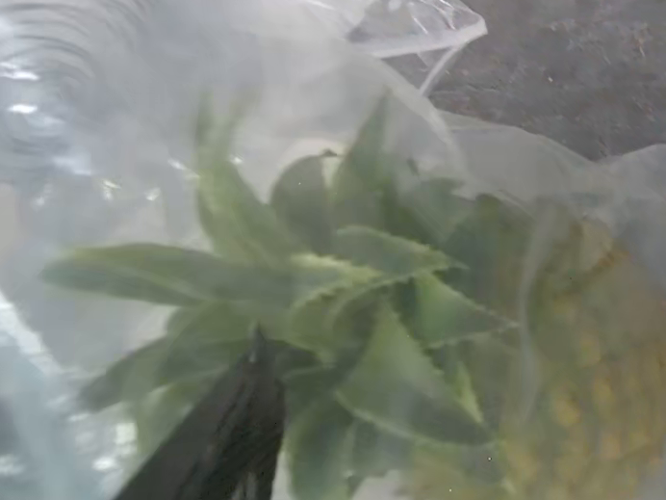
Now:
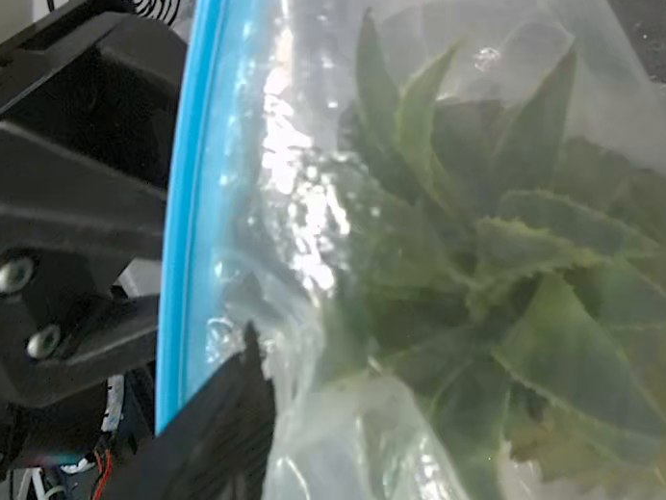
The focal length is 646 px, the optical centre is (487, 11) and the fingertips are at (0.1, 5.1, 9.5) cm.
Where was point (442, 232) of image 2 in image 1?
[269, 274]
